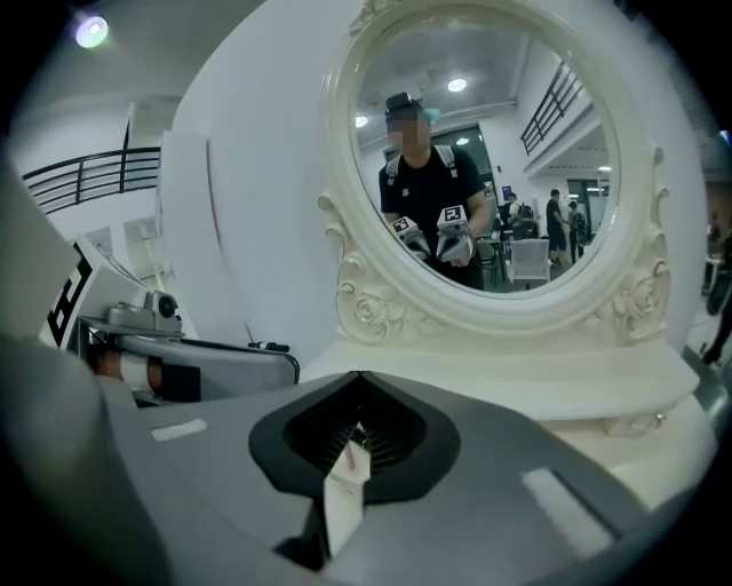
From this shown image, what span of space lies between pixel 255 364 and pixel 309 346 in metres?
0.512

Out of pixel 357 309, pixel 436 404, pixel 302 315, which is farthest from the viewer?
pixel 302 315

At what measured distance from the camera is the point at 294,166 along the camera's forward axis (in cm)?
34.7

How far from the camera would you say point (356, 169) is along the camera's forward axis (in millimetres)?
271

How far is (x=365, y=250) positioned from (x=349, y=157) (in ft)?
0.567

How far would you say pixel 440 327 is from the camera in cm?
27.7

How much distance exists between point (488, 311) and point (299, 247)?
443mm

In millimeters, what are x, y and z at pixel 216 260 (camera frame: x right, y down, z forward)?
(-732, -142, 705)

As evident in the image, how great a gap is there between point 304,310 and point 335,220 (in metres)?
0.307

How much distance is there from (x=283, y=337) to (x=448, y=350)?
582mm

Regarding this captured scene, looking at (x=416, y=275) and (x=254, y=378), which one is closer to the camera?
(x=254, y=378)

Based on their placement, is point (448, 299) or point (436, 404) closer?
point (436, 404)

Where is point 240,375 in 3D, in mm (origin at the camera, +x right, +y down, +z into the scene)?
(-62, 44, 71)

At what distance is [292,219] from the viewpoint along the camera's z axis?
0.417 meters

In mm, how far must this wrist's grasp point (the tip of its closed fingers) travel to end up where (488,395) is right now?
210

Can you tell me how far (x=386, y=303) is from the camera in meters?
0.316

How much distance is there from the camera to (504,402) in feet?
0.527

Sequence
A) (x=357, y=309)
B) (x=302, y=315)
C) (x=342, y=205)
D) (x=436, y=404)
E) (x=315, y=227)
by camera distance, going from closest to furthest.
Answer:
1. (x=436, y=404)
2. (x=342, y=205)
3. (x=357, y=309)
4. (x=315, y=227)
5. (x=302, y=315)

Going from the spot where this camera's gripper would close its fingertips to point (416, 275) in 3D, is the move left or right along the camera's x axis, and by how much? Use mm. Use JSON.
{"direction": "right", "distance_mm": 89}

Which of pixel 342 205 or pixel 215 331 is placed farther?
pixel 215 331

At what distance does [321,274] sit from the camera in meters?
0.427

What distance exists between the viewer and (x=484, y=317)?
22.2 cm

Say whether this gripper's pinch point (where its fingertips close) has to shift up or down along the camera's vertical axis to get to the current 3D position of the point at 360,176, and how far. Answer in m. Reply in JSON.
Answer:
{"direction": "up", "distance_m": 0.251}

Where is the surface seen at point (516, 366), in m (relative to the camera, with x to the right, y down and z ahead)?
(0.240, 0.123, 0.206)

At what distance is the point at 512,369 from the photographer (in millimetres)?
205

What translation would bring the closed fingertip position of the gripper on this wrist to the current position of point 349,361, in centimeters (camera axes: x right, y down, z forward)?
(-2.2, 9.4, 23.0)

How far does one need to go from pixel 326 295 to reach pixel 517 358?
0.426 meters
